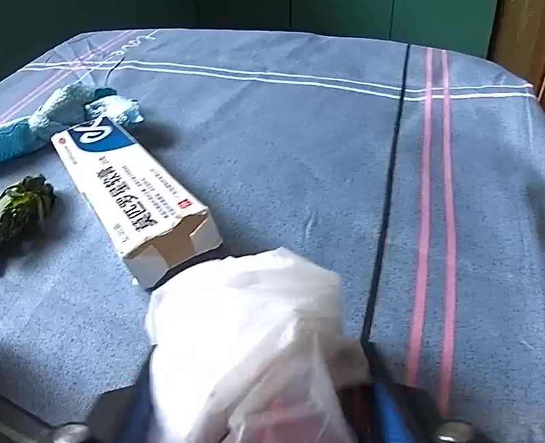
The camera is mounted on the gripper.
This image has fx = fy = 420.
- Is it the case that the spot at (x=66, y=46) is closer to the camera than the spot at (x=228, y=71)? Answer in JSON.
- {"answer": false}
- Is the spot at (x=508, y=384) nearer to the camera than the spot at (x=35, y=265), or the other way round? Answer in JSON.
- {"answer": "spot at (x=508, y=384)"}
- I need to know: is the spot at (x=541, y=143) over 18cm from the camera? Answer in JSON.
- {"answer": true}
